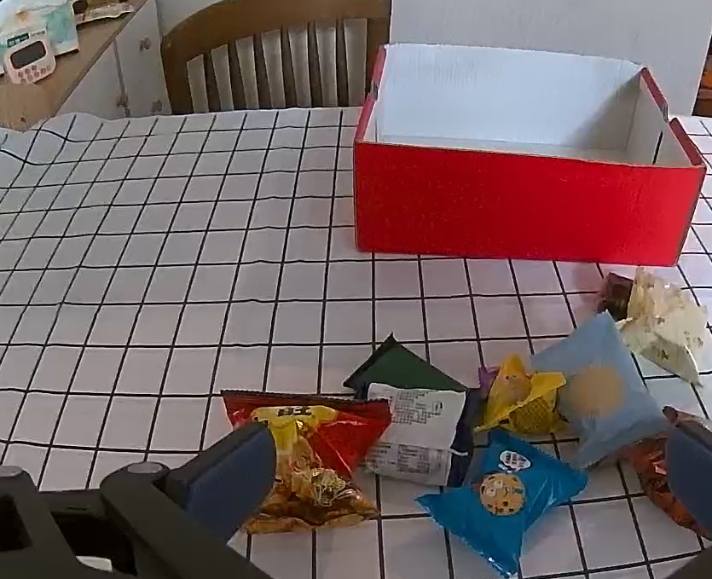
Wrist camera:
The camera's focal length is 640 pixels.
How far away does the blue cookie packet at column 502, row 497 sit from the point where this was shot? A rough figure will do. Answer: 32 cm
How far away does point column 506, row 87 sit from the point where this was shot? A rough figure will do. Answer: 63 cm
How far away does the red-yellow bag at column 309, row 459 sit from the point where this was shot? A rough figure will do. Answer: 33 cm
How far away does the cream packet at column 667, row 322 sit from the point where this was shot? A rough figure will do. Answer: 41 cm
How far away does the open red box at column 522, row 211 sit from the point where this was shot? A rough figure will do. Answer: 49 cm
How far away does the white checked cloth at column 137, row 254 sit from the point where this was shot? A rough figure will do. Answer: 55 cm
distance from camera to the cluttered side shelf at column 9, row 49? A rough figure will do. Answer: 76 cm
